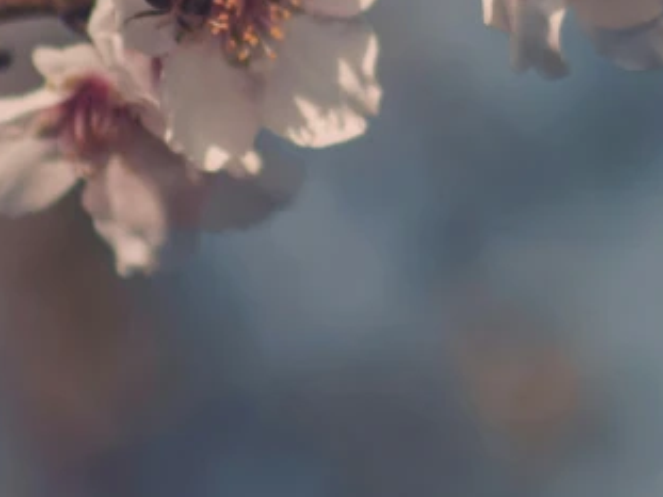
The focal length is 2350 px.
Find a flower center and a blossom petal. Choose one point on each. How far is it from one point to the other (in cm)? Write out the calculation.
Flower center: at (224, 3), depth ≈ 30.1 cm
Blossom petal: at (322, 82), depth ≈ 29.7 cm
Offset across the image ≈ 1.6 cm
Depth offset = 30.1 − 29.7 = 0.4 cm
Distance = √(offset across the image² + depth offset²) = √(1.6² + 0.4²) = 1.6 cm
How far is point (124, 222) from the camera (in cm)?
31.6
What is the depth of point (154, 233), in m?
0.315
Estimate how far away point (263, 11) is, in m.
0.303
